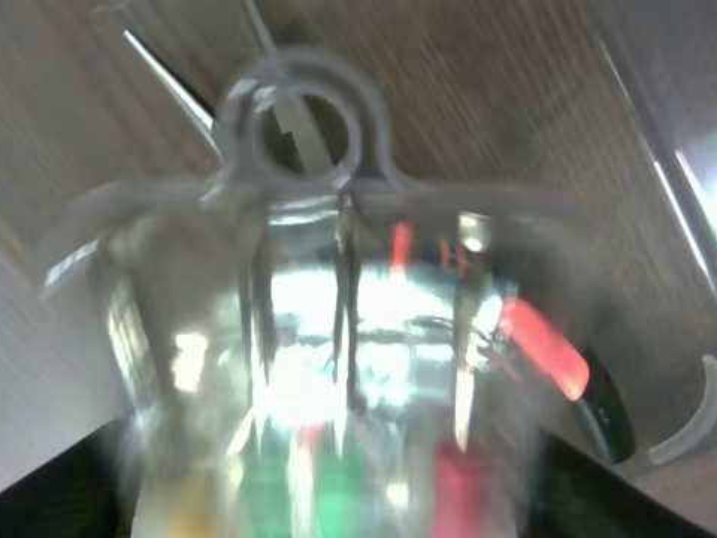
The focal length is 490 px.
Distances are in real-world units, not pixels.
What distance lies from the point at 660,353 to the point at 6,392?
213 mm

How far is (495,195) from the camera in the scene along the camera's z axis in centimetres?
12.6

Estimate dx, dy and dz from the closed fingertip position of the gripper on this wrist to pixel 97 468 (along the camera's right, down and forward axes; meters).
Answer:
(-0.034, -0.002, -0.020)

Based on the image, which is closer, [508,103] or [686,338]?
[508,103]

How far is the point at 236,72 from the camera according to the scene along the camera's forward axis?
0.390 feet

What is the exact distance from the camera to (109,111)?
4.88 inches

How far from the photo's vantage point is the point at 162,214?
0.429 feet

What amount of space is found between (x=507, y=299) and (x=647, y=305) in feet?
0.13

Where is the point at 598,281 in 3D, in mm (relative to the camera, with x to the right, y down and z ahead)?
(64, 3, 134)

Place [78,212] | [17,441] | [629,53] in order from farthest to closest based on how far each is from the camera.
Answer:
[17,441] → [78,212] → [629,53]

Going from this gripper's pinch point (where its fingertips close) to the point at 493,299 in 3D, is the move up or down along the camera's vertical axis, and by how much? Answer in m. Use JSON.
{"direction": "up", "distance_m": 0.027}

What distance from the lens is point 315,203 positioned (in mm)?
125

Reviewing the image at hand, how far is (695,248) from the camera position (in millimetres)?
128

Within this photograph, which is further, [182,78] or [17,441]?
[17,441]

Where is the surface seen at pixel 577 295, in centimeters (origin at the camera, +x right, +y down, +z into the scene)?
(5.9, 0.7, 13.5)

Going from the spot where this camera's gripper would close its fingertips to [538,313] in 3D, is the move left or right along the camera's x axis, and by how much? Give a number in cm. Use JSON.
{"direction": "right", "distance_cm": 5.5}

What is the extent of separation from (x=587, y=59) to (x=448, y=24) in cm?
3.2

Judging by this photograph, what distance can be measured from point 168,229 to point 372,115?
0.207ft

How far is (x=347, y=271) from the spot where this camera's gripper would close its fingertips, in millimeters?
47

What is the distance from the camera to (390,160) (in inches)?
4.85

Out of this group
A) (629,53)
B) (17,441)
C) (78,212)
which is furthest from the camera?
(17,441)

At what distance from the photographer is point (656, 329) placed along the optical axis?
139mm

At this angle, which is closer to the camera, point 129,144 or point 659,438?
point 129,144

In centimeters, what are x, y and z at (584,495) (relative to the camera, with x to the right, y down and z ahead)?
(3.1, 3.1, 6.9)

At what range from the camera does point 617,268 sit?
13.3cm

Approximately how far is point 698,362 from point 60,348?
19.5cm

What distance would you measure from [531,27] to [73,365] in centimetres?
16.7
